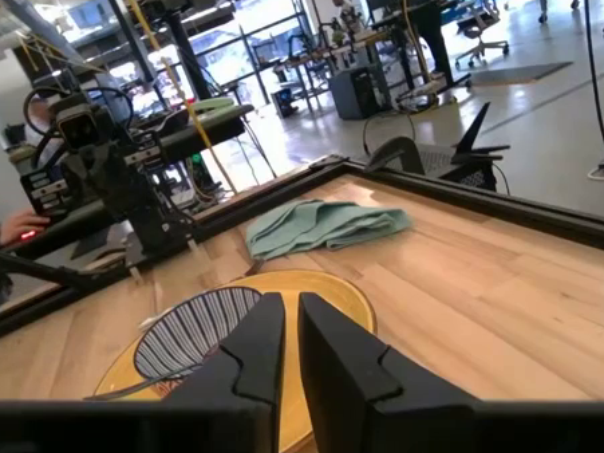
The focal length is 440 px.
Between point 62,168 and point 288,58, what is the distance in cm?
471.6

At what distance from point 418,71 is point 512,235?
16.307ft

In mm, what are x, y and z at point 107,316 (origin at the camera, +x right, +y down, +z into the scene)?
(-277, 129, 586)

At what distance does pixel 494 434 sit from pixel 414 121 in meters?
4.622

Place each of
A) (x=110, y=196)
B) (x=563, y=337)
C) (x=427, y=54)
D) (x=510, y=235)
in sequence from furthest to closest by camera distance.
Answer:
(x=427, y=54)
(x=110, y=196)
(x=510, y=235)
(x=563, y=337)

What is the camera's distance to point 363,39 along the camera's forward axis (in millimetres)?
4709

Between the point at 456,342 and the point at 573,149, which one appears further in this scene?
the point at 573,149

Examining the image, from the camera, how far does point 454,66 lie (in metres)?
5.120

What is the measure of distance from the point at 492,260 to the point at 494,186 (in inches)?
32.84

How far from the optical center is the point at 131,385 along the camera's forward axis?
15.56 inches

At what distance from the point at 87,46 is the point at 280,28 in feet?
6.963

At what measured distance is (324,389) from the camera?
0.276 ft

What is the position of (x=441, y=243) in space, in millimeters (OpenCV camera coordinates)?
(149, 19, 488)

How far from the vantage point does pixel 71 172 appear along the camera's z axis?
0.530m

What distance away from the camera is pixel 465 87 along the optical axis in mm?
4888

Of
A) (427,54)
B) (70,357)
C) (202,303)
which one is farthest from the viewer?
(427,54)

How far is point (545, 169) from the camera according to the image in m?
2.691

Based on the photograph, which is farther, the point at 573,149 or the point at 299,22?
the point at 299,22

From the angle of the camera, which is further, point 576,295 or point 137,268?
point 137,268

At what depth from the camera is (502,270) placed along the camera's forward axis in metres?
0.414

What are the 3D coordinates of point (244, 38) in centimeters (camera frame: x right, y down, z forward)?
(-64.8, -208.0, 477.8)

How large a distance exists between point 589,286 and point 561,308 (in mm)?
36

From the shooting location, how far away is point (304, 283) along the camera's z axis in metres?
0.462
